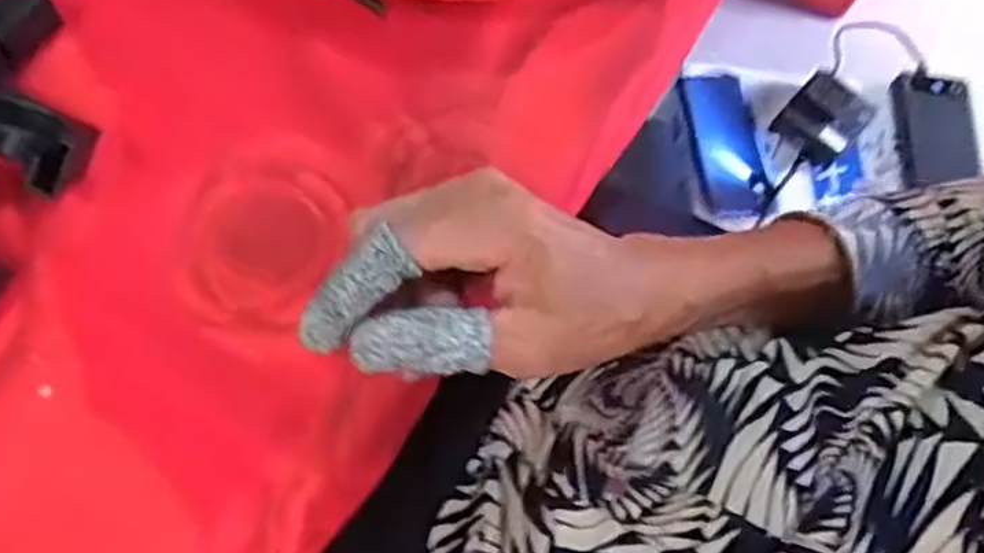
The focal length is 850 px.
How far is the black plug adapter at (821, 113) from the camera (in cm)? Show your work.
Edge pixels: (852, 89), (798, 155)
True size: about 8.6 cm
Size in pixels = sqrt((852 - 798)^2 + (155 - 89)^2) = 85 px
Distance = focal length * true size / size in pixels = 850 * 8.6 / 85 = 86.0 cm
